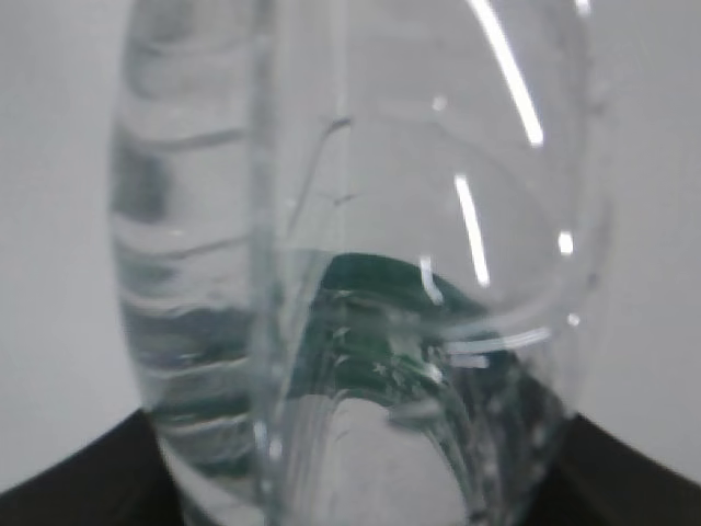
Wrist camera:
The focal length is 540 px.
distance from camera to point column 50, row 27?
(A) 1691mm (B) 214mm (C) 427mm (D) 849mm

B

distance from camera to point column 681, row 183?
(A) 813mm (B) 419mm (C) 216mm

C

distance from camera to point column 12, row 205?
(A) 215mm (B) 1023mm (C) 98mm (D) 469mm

A

